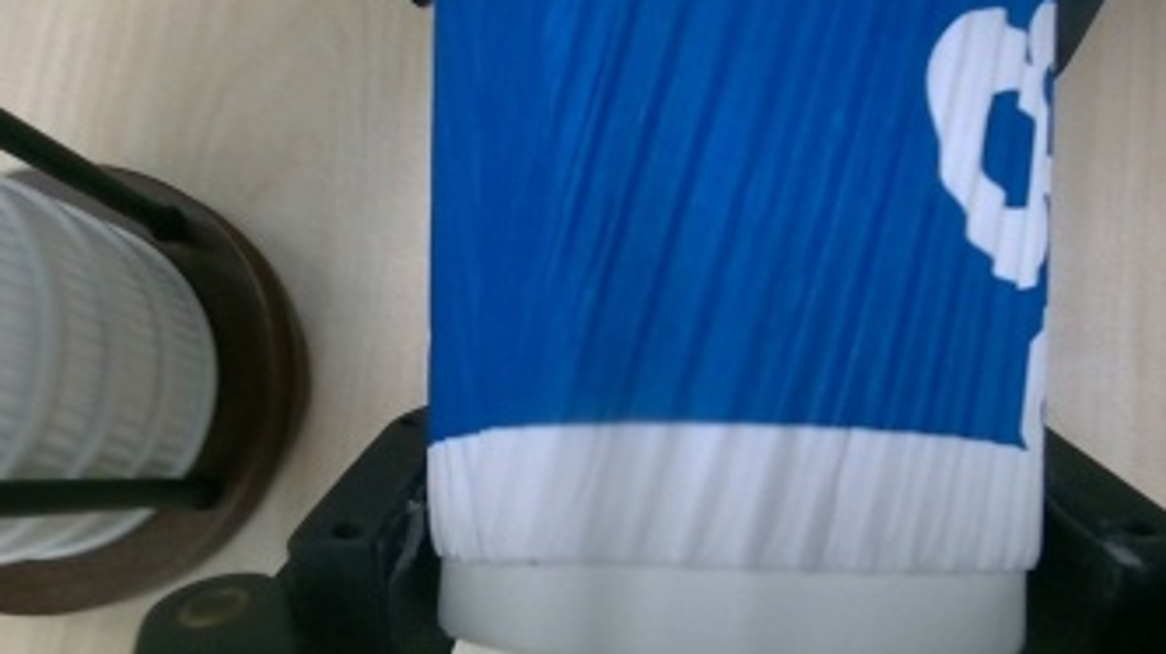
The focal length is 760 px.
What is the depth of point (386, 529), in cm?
7.2
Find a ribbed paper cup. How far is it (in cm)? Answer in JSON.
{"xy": [744, 159], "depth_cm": 5.3}
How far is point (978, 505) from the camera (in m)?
0.061
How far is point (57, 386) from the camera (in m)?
0.131
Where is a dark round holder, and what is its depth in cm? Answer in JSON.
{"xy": [43, 585], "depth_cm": 17.3}
